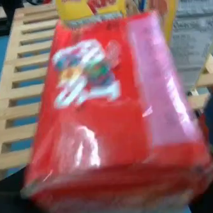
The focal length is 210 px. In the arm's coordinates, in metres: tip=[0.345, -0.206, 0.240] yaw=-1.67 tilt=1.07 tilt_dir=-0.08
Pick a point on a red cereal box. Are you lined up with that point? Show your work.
Red cereal box: at (111, 108)
Going straight down, the gripper lands at: (129, 148)
Gap right in the image: about -0.008 m
Gap up in the image: about -0.014 m (measured parallel to the ground, though from here the point appears above the landing spot)
Image right, in the arm's axes = (cos(yaw), sin(yaw)) = (cos(-1.67), sin(-1.67)) = (-0.099, -0.995)
Image up, in the arm's axes = (-sin(yaw), cos(yaw)) = (0.995, -0.099)
Move = gap right * image right + gap up * image up = -0.008 * (-0.099, -0.995) + (-0.014) * (0.995, -0.099) = (-0.013, 0.009) m
New position = tip + move = (0.345, -0.206) + (-0.013, 0.009) = (0.332, -0.197) m
Length of the move = sqrt((-0.013)^2 + 0.009^2) = 0.016 m
Lined up (within 0.02 m)? 0.016 < 0.02, so yes
